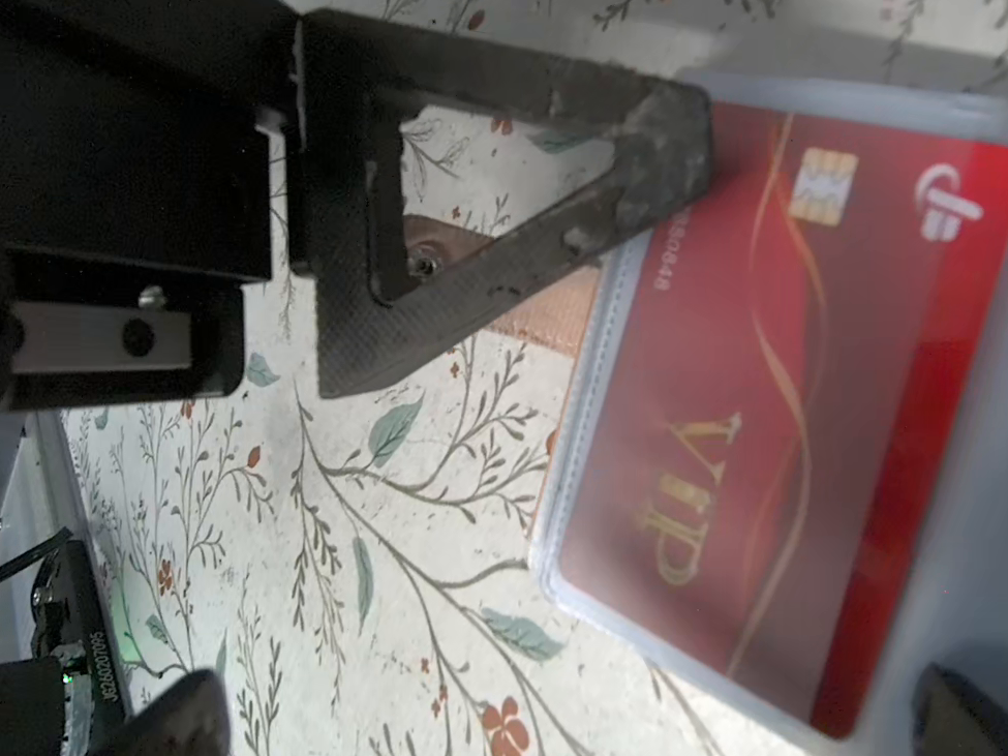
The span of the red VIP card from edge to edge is 5.5 cm.
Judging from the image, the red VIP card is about 8.6 cm long.
